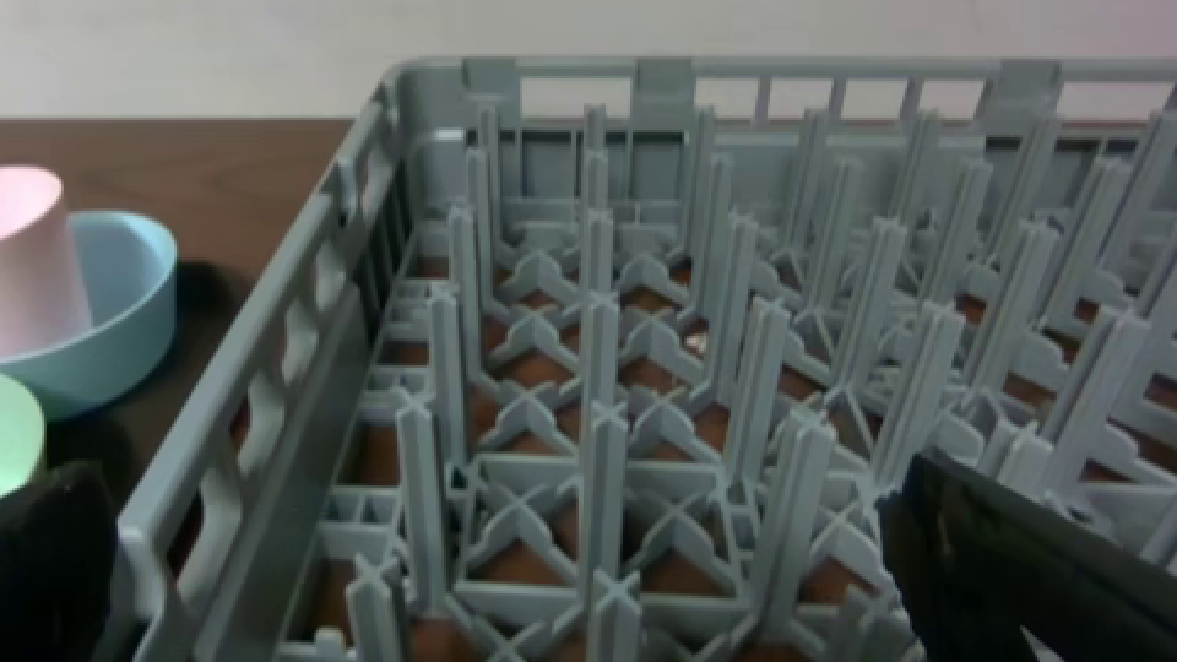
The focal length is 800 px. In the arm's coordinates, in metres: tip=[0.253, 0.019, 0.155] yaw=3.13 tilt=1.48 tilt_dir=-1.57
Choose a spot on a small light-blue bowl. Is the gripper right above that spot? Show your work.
Small light-blue bowl: pixel (79, 373)
Where the gripper would land: below the picture
Error right in the picture ≈ -0.181 m
Error up in the picture ≈ 0.193 m
Picture right, in the arm's axes = (cos(yaw), sin(yaw)) = (cos(3.13), sin(3.13)) = (-1.000, 0.012)
Picture up, in the arm's axes = (-sin(yaw), cos(yaw)) = (-0.012, -1.000)
Move = error right × picture right + error up × picture up = -0.181 × (-1.000, 0.012) + 0.193 × (-0.012, -1.000) = (0.179, -0.195) m
Goal = tip + move = (0.253, 0.019) + (0.179, -0.195) = (0.432, -0.176) m
Length of the move = √(0.179² + (-0.195)²) = 0.265 m
Lined up (within 0.02 m)? 0.265 ≥ 0.02, so no
